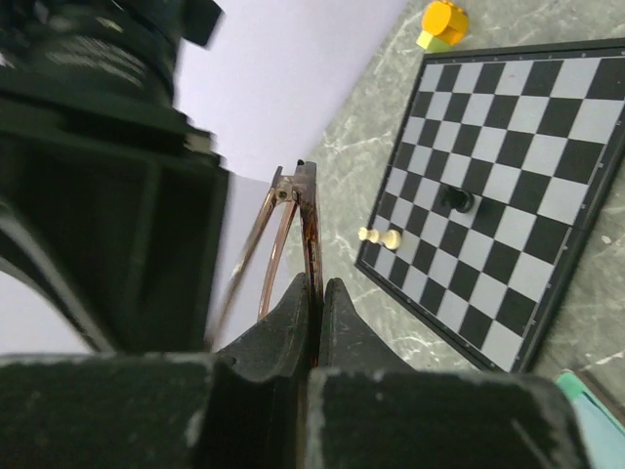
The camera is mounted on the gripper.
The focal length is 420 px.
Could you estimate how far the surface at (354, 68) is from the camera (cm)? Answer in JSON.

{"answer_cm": 80.1}

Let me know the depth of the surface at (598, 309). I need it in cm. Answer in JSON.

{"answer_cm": 32.9}

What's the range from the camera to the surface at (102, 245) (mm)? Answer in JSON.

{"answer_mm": 136}

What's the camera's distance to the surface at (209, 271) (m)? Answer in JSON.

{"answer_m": 0.144}

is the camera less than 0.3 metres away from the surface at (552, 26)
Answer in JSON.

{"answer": false}

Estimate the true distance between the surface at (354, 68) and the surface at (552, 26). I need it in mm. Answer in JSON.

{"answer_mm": 433}

